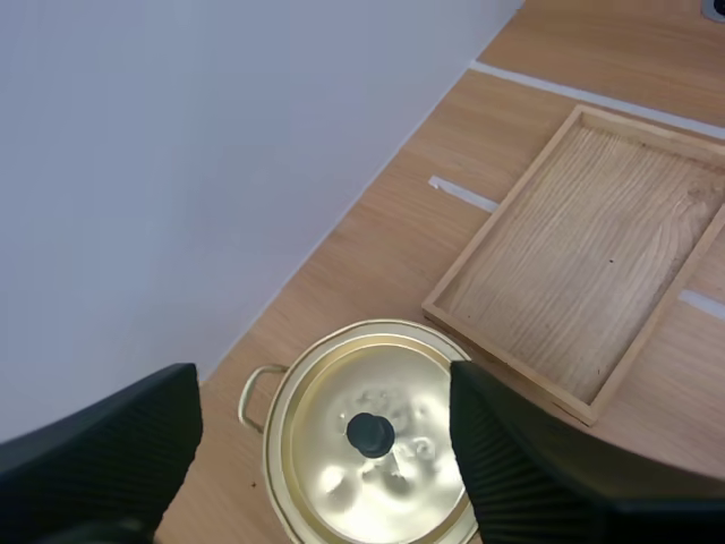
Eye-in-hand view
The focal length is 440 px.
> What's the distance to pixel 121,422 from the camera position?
7.9 cm
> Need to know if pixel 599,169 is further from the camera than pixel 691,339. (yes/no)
yes
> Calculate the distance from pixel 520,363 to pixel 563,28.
41.4 cm
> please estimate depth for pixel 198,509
39.5 cm
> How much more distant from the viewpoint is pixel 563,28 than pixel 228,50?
21.6 cm
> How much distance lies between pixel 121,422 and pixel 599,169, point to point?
44.2 cm
